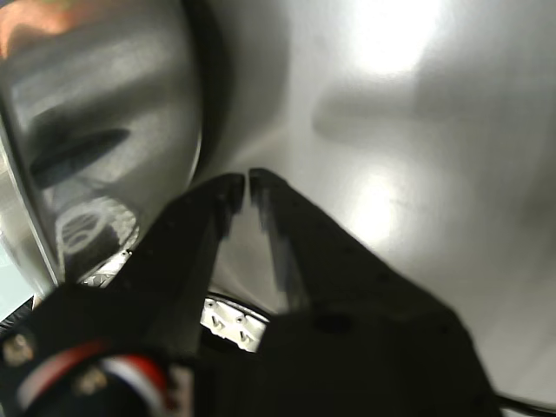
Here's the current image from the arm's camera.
Could you estimate how far the spot at (339, 24) is from the camera? [mm] Its depth is about 115 mm.
How far away from the viewer does the spot at (308, 89) sit? [mm] Its depth is about 137 mm.
How much distance separates the camera from the spot at (371, 55)? [mm] Maybe 115 mm.
Do you think the spot at (471, 14) or the spot at (499, 236) is closer to the camera? The spot at (471, 14).
How far is the spot at (425, 160) from where the picture was taken? [mm] 125 mm from the camera.
How far is the spot at (491, 192) from where the picture was taken? [mm] Estimated at 115 mm.
what's the real distance the spot at (371, 55) to the spot at (425, 160)
[mm] ~42 mm
